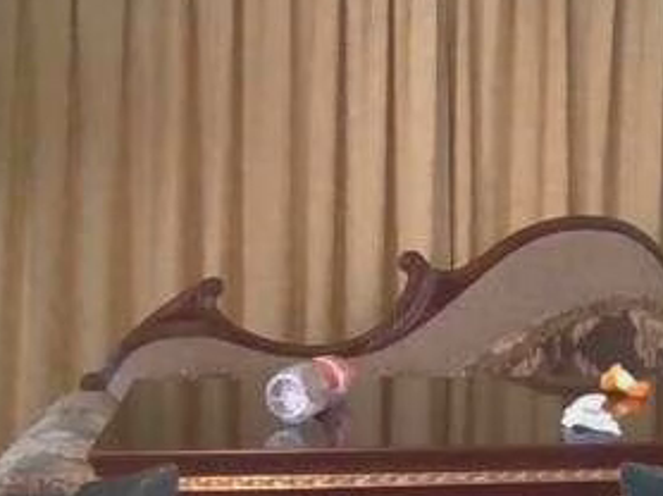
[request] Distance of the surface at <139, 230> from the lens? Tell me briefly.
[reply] In camera coordinates, the surface at <139, 230> has a depth of 3.10 meters.
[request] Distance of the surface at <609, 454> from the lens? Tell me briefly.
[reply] In camera coordinates, the surface at <609, 454> has a depth of 1.03 meters.
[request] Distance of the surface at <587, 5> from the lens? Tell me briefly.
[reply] In camera coordinates, the surface at <587, 5> has a depth of 3.29 meters.
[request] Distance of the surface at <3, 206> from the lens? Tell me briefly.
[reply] In camera coordinates, the surface at <3, 206> has a depth of 3.04 meters.
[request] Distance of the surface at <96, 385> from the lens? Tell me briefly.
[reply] In camera coordinates, the surface at <96, 385> has a depth of 2.50 meters.
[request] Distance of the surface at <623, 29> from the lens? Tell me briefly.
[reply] In camera coordinates, the surface at <623, 29> has a depth of 3.30 meters.
